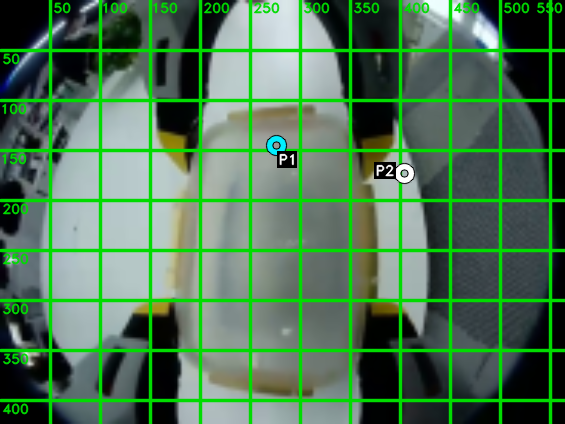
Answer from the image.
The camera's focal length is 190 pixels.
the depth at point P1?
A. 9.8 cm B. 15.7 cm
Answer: B
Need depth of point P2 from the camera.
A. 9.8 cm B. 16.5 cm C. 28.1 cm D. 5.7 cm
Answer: B
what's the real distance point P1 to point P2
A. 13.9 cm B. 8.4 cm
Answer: A
